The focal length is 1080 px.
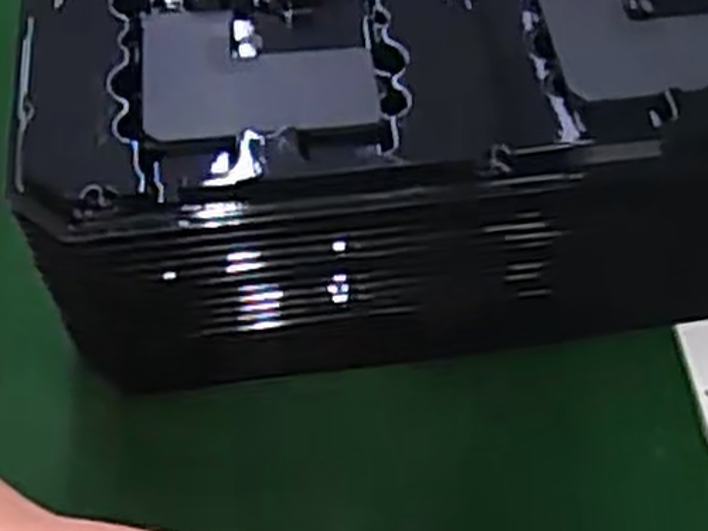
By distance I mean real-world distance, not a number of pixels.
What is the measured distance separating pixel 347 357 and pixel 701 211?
141 mm

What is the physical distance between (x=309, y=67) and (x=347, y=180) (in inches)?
2.00

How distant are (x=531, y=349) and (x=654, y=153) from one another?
112mm

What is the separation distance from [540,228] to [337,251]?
2.69 inches

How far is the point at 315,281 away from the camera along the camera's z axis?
366 millimetres

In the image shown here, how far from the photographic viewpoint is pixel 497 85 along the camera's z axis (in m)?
0.485

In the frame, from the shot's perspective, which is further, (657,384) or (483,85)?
(483,85)

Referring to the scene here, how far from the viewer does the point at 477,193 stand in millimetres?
338

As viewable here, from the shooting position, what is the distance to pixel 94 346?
0.403 m

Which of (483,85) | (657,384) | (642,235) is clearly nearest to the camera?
(642,235)

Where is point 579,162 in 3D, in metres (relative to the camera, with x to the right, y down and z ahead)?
(0.071, -0.033, 0.335)

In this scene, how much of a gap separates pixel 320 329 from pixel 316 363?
2.5 cm

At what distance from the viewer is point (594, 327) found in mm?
415

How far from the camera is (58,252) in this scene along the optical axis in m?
0.354

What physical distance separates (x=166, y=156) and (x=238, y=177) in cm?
2.9

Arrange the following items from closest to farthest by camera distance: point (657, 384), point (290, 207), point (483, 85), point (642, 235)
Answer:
point (290, 207), point (642, 235), point (657, 384), point (483, 85)

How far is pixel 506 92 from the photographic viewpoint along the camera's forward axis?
1.613ft

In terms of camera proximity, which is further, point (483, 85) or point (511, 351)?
point (483, 85)

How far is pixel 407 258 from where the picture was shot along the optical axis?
362mm

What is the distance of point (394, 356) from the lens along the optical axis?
414 millimetres

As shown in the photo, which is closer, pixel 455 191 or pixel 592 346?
pixel 455 191

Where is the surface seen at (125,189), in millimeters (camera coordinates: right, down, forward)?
(-68, -23, 322)

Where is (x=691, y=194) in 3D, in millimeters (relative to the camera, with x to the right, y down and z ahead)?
(112, -23, 350)
